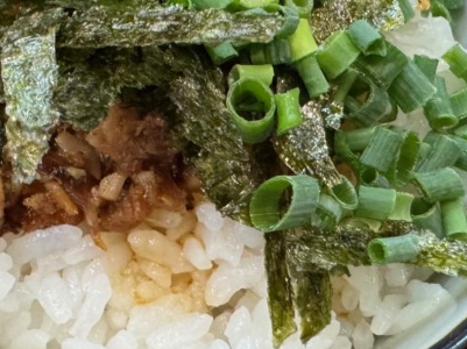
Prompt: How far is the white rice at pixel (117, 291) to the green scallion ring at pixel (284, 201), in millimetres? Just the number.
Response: 33

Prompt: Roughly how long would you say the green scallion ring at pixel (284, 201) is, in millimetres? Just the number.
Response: 11

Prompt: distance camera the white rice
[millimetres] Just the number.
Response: 194

